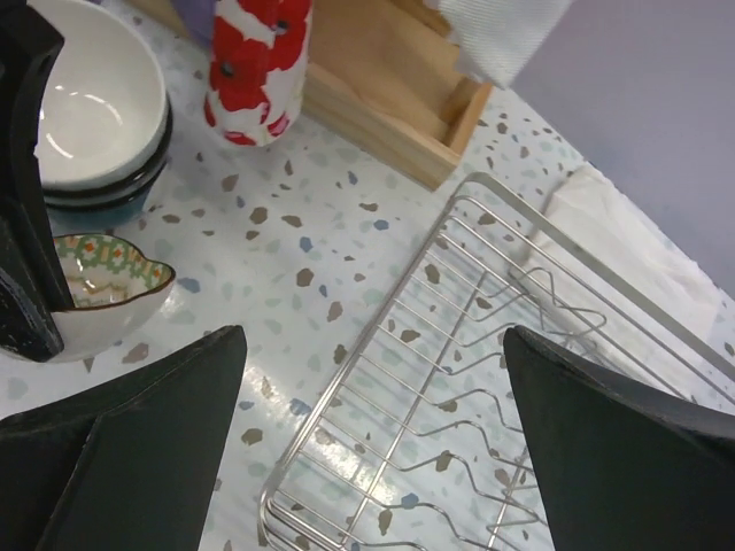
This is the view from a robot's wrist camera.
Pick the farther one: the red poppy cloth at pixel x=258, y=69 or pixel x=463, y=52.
The farther one is the red poppy cloth at pixel x=258, y=69.

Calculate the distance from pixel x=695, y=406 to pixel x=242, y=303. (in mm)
About 343mm apart.

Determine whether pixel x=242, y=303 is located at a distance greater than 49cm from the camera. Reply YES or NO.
NO

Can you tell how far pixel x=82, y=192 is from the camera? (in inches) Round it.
Approximately 11in.

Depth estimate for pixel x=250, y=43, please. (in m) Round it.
Estimated at 0.26m.

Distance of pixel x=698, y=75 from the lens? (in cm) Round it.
48cm from the camera.

